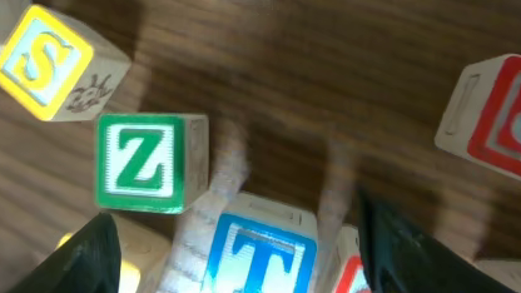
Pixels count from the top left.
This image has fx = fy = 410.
Prompt: If a sheet slid horizontally across the camera's lens and covered the yellow cube at (60, 68) before the green-faced block at (152, 145), which side did it come in from, left or right?
Response: left

Prompt: Which one, the green-faced block at (152, 145) or the yellow cube at (60, 68), is not the rightmost of the two?
Response: the yellow cube

